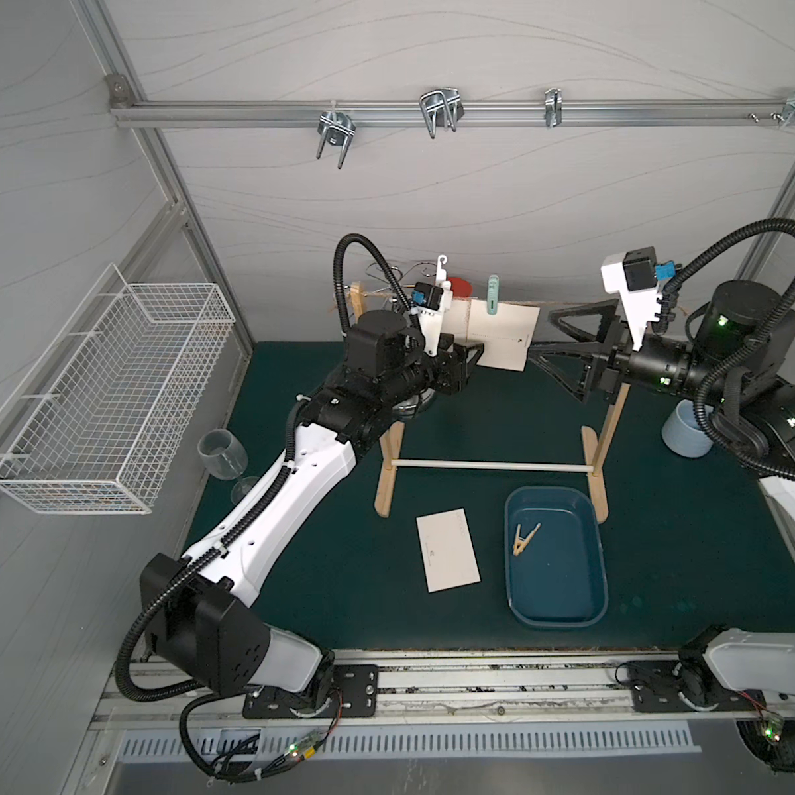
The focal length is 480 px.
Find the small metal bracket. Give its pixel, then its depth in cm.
(554, 114), 79.6 cm
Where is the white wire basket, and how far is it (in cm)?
(126, 381), 73.6 cm
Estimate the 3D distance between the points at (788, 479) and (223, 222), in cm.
104.9
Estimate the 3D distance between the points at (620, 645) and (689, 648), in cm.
14.5
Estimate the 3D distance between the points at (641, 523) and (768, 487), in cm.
52.5
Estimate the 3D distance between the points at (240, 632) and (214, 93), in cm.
83.7
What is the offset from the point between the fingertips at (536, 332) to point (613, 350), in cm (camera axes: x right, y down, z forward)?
6.4, 2.5, -7.3
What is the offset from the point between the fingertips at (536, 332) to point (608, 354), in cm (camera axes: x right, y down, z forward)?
5.5, 3.1, -8.4
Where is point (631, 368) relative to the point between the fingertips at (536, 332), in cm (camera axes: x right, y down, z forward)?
8.8, 4.3, -5.3
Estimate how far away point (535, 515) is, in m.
0.94
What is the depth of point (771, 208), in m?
0.99
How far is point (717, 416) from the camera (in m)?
0.45
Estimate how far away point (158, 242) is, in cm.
85.0
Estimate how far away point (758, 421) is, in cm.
42.0
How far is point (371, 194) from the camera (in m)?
0.95
